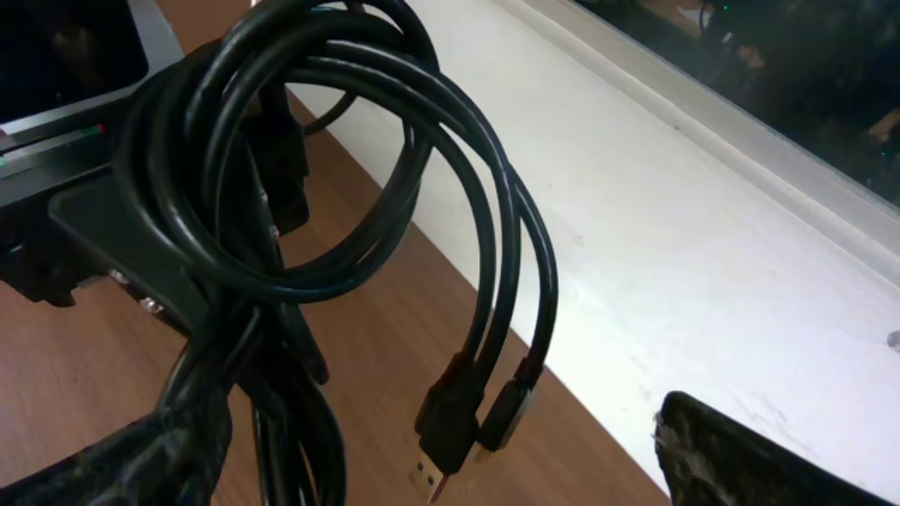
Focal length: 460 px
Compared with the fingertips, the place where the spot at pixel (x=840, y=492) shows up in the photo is lower.
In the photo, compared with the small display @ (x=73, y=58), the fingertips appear lower.
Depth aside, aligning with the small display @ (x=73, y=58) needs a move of 92 mm to the left and 68 mm up.
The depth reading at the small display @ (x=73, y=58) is 112 mm.
